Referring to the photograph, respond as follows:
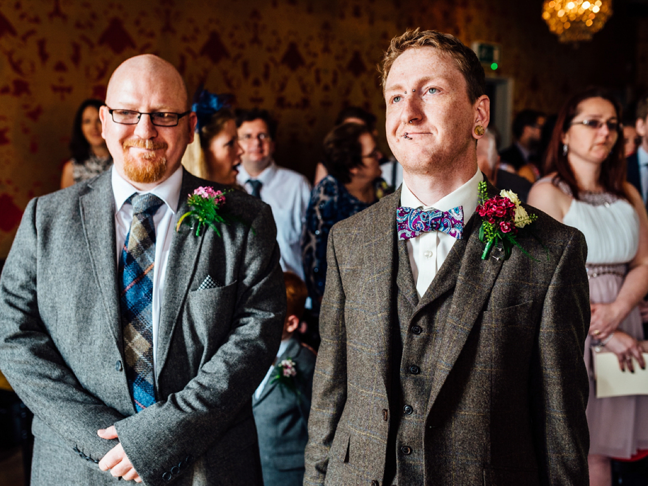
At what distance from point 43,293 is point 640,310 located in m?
2.52

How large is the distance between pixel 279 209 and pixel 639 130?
2.33 metres

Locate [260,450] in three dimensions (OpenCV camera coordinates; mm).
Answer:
(-239, 781, 2164)

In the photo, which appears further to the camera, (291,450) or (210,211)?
(291,450)

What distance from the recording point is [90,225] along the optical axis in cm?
151

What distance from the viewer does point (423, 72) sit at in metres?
1.21

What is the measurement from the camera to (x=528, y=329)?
1.19 meters

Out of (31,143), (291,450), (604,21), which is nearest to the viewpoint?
(291,450)

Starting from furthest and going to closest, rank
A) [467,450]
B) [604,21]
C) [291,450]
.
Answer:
[604,21] → [291,450] → [467,450]

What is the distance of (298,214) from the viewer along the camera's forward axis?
3.93m

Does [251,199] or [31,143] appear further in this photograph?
[31,143]

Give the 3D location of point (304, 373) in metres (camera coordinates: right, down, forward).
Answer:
(-0.07, 0.49, 2.15)

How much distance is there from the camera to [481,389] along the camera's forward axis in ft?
3.85

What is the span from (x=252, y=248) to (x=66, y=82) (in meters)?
3.27

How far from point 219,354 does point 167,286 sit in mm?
216

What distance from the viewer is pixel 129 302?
1.48 m

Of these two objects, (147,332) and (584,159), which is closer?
(147,332)

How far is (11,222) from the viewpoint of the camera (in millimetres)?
3978

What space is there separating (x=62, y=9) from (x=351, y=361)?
151 inches

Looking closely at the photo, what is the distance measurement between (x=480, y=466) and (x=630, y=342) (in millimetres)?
1273

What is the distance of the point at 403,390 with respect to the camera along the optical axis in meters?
1.23

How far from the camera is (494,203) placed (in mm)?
1237

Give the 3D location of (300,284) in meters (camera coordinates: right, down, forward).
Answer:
(-0.10, 0.17, 2.35)
